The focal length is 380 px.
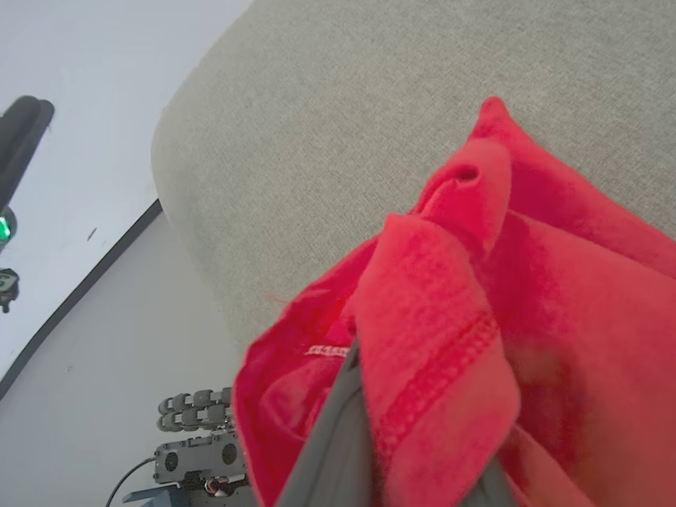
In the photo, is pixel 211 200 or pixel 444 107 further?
pixel 211 200

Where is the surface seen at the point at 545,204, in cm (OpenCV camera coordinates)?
(9.1, -2.1, 15.7)

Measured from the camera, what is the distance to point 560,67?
19.0cm

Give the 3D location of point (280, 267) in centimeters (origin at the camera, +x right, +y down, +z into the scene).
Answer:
(-3.7, 0.9, 26.1)

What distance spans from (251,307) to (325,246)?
6.8 cm

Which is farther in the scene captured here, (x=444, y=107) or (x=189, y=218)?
(x=189, y=218)

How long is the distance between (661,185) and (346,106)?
7.74 inches

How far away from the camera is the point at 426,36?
24.8 cm

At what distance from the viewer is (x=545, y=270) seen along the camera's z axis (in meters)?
0.134

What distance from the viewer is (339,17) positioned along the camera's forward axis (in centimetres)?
30.6

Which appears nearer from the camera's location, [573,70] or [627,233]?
[627,233]

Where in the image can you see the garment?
(581, 316)

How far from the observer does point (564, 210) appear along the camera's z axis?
153mm

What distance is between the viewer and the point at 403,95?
0.794 feet

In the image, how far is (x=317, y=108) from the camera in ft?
0.932

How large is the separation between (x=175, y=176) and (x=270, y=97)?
117 mm

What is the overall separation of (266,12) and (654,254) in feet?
1.261

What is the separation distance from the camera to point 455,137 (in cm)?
21.2
